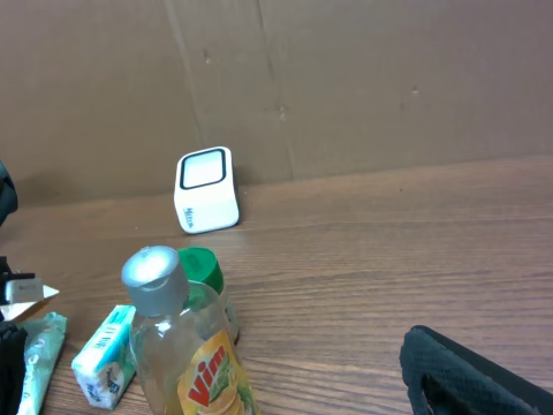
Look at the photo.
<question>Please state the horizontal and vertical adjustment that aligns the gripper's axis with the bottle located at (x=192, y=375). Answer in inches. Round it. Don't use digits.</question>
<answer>Left: one inch, down: four inches.</answer>
